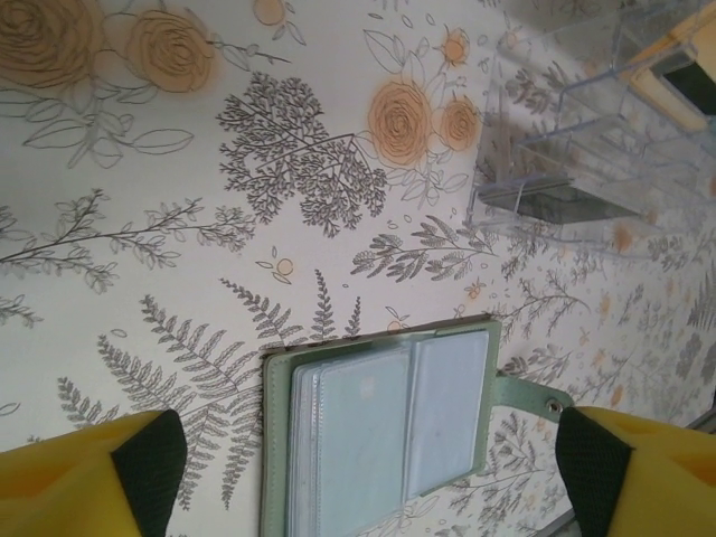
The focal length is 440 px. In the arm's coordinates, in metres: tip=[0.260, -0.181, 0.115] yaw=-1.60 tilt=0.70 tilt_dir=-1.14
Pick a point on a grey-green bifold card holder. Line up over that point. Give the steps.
Grey-green bifold card holder: at (376, 422)
Spot straight below the gripper: (215, 324)
Error right in the picture: about 0.072 m
Error up in the picture: about -0.062 m
Picture right, in the arm's axes = (cos(yaw), sin(yaw)) = (cos(-1.60), sin(-1.60)) = (-0.029, -1.000)
Picture up, in the arm's axes = (-sin(yaw), cos(yaw)) = (1.000, -0.029)
Move = error right * picture right + error up * picture up = 0.072 * (-0.029, -1.000) + (-0.062) * (1.000, -0.029) = (-0.064, -0.070) m
Target = tip + move = (0.260, -0.181) + (-0.064, -0.070) = (0.196, -0.251) m
Length of the move = sqrt((-0.064)^2 + (-0.070)^2) = 0.095 m
Lined up already (within 0.02 m)? 0.095 >= 0.02, so no
